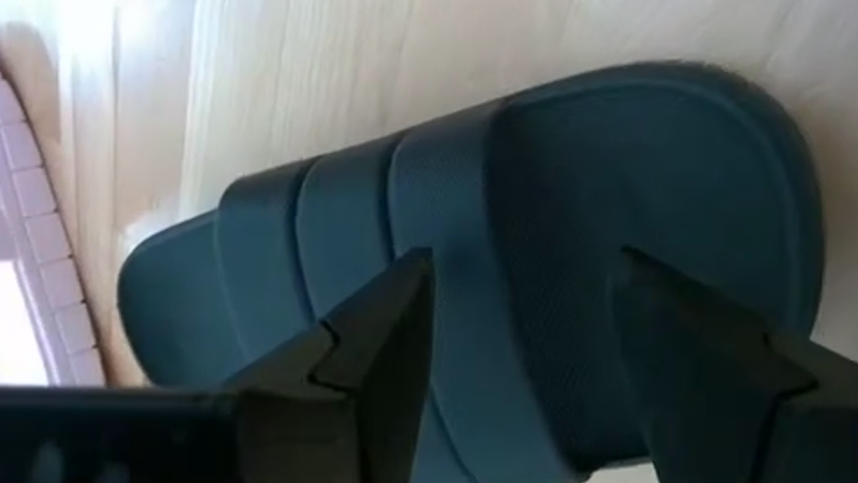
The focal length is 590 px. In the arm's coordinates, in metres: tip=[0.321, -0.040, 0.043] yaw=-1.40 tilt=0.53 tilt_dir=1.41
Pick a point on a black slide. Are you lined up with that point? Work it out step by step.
Black slide: at (646, 157)
Spot straight below the gripper: (524, 260)
Offset right in the picture ≈ 0.020 m
Offset up in the picture ≈ 0.021 m
Picture right, in the arm's axes = (cos(yaw), sin(yaw)) = (cos(-1.40), sin(-1.40)) = (0.170, -0.985)
Picture up, in the arm's axes = (-sin(yaw), cos(yaw)) = (0.985, 0.170)
Move = offset right × picture right + offset up × picture up = 0.020 × (0.170, -0.985) + 0.021 × (0.985, 0.170) = (0.024, -0.016) m
Target = tip + move = (0.321, -0.040) + (0.024, -0.016) = (0.345, -0.056) m
Distance to move = √(0.024² + (-0.016)²) = 0.029 m
Lined up (within 0.02 m)? 0.029 ≥ 0.02, so no
